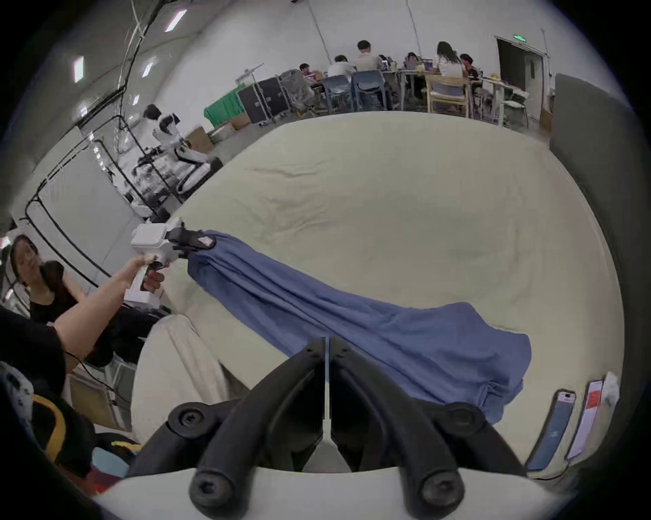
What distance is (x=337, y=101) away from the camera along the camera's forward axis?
3192 millimetres

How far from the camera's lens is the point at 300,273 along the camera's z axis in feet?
1.166

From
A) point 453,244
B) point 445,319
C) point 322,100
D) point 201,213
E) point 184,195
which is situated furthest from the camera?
point 322,100

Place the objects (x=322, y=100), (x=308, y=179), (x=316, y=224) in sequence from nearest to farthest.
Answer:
(x=316, y=224) < (x=308, y=179) < (x=322, y=100)

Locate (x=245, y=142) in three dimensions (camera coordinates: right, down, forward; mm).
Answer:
(-1893, -2799, 3754)

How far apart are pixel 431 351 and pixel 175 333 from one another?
1.581 ft

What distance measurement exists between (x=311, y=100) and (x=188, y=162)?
247.6 centimetres

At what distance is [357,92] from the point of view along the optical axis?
219.6 centimetres

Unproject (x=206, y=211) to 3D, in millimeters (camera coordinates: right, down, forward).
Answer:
(-515, -212, 717)

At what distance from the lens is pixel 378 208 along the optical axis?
1.425 ft

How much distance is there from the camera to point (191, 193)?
1.994 meters

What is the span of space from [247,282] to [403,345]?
0.305 metres

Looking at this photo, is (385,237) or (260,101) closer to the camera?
(385,237)

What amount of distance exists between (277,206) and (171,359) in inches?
19.16

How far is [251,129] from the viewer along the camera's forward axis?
476.7cm

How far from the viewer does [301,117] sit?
349.8 cm

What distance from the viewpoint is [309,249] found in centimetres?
41.9

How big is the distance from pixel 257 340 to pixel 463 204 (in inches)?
21.09

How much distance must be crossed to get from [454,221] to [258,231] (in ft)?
1.610

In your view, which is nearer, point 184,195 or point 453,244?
point 453,244

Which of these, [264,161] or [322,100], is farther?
[322,100]

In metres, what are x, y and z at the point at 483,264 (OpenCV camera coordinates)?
(0.292, 0.007, 0.280)

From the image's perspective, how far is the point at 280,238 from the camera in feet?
1.531
